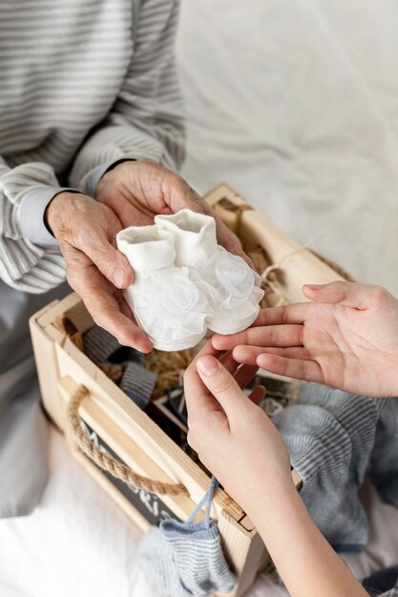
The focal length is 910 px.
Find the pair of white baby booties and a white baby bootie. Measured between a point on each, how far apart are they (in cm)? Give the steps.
Pair of white baby booties: pixel (187, 281), depth: about 71.2 cm
White baby bootie: pixel (162, 290), depth: about 70.7 cm
Difference in the image plane: about 2.0 cm
Depth difference = 71.2 - 70.7 = 0.5 cm
Straight-line distance = sqrt(difference in the image plane^2 + depth difference^2) = sqrt(2.0^2 + 0.5^2) = 2.1 cm
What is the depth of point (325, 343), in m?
0.77
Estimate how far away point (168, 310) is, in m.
0.70
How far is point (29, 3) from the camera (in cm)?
83.2
